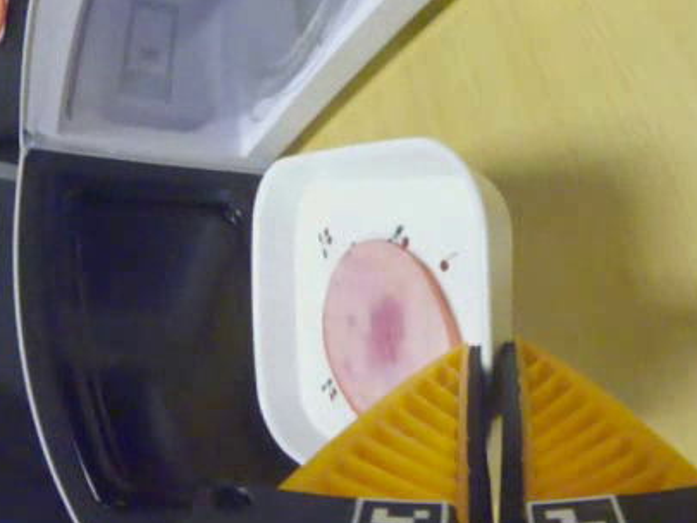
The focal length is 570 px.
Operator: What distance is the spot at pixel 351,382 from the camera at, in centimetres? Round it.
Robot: About 22 cm.
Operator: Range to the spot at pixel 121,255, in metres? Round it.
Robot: Somewhere near 0.45 m.
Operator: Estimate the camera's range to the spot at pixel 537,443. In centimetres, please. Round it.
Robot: 11 cm, roughly.
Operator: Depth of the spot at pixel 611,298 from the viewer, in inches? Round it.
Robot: Looks like 10 in.
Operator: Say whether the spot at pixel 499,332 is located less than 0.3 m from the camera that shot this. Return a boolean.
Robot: True
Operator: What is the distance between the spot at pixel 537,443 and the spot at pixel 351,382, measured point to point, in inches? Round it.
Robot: Roughly 5 in.
